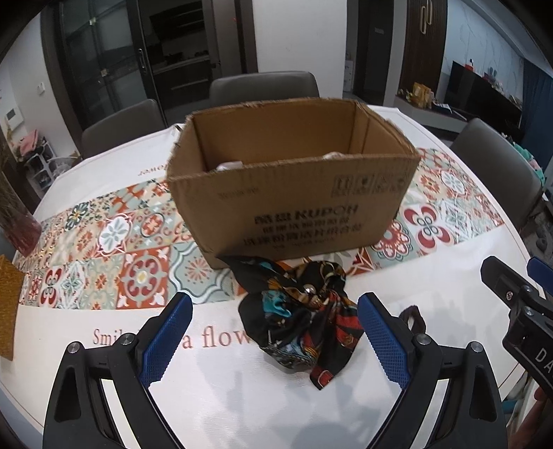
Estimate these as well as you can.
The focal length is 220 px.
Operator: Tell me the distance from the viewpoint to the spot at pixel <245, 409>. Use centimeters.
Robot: 16.3cm or so.
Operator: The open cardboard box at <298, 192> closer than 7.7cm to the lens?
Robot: nope
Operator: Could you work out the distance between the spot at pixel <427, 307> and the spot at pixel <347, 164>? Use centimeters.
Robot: It comes to 22.0cm.
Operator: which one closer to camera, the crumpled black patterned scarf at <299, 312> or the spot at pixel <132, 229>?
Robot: The nearer one is the crumpled black patterned scarf at <299, 312>.
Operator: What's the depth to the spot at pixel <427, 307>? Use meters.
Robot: That's 0.221m.
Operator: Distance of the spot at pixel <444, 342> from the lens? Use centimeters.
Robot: 18.5cm or so.
